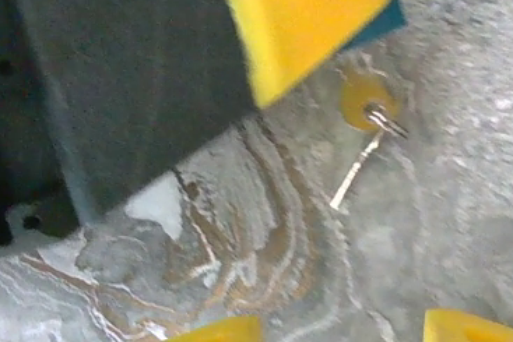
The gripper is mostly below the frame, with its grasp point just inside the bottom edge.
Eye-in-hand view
[request] Give the two-axis move, ignoring depth, that centers the gripper on the key at (364, 116).
[reply] Right 0.2 in; up 0.5 in
[request] What depth would a depth sensor at the camera report for the key at (364, 116)?
[reply] ~5.8 in
